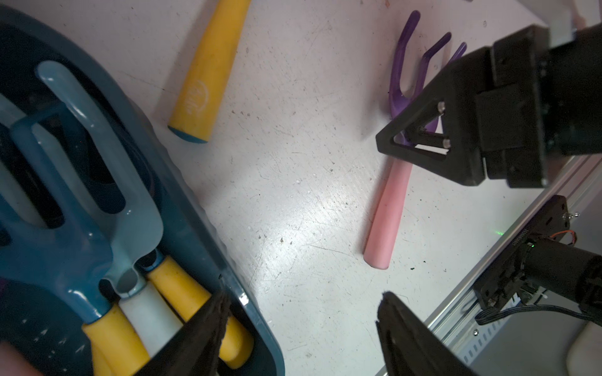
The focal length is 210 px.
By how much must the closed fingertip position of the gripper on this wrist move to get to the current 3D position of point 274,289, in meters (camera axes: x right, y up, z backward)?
(-0.025, -0.040, -0.100)

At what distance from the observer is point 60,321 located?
14.4 cm

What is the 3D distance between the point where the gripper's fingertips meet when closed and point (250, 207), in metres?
0.095

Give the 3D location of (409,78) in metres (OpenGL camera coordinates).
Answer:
(0.103, 0.096, -0.201)

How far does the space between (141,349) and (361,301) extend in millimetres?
196

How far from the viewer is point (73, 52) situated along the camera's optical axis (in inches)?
3.05

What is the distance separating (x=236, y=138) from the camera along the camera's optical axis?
6.35 inches

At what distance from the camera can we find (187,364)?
0.212 ft

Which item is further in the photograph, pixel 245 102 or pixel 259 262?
pixel 259 262

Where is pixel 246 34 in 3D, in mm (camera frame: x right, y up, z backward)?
(-40, 101, -151)

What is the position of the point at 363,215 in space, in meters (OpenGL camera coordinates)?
(0.062, -0.029, -0.212)

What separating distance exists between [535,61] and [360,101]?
11.0 centimetres

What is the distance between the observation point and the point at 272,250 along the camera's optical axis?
0.615ft

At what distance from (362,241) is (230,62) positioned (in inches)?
7.42

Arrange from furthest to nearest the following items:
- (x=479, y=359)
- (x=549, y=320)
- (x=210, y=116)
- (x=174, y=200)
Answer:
(x=549, y=320)
(x=479, y=359)
(x=210, y=116)
(x=174, y=200)

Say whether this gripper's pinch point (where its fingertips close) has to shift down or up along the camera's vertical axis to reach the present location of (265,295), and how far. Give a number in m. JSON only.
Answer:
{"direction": "down", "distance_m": 0.045}

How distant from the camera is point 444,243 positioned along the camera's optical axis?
0.260 meters

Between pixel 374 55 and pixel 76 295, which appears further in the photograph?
pixel 374 55

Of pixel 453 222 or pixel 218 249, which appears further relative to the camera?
pixel 453 222

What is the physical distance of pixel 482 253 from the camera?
0.947ft

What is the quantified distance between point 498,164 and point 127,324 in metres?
0.234

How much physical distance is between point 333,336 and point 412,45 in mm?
285

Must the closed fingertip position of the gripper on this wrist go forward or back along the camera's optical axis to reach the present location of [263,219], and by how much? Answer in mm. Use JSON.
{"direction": "forward", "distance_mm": 84}

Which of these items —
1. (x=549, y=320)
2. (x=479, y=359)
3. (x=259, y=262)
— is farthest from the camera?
(x=549, y=320)

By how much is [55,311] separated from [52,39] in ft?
0.540

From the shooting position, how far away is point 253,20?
5.95 inches

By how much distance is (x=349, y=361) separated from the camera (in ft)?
0.794
